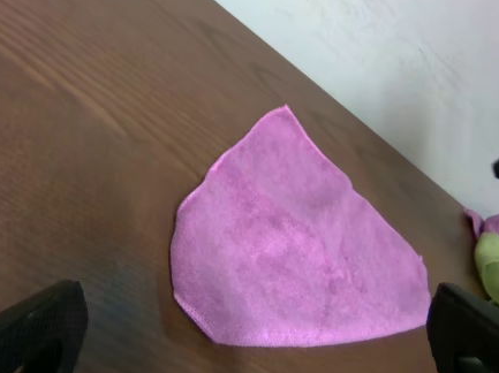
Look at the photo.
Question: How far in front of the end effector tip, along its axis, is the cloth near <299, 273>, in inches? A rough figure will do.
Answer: 7 in

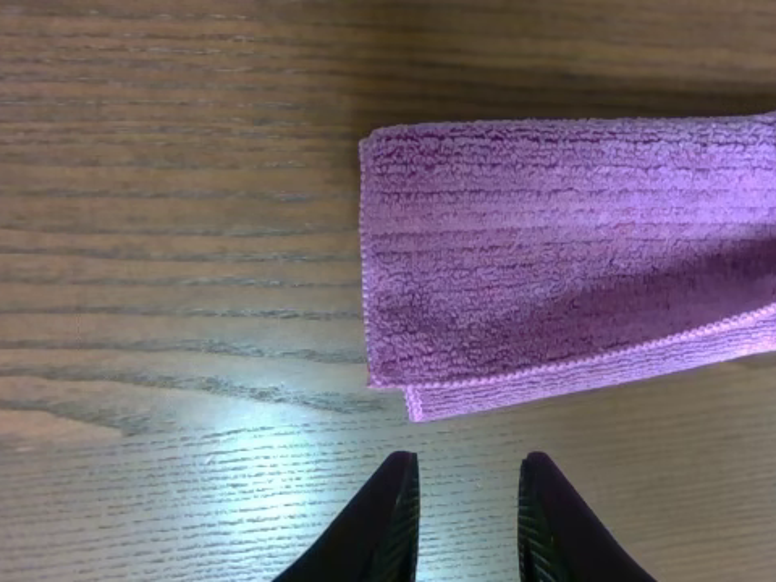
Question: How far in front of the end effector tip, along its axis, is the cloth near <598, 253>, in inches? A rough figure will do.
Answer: 4 in

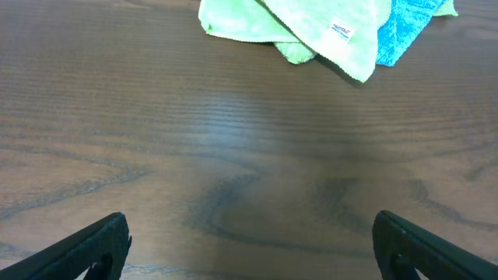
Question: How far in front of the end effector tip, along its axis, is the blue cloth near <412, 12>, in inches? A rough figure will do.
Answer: 9 in

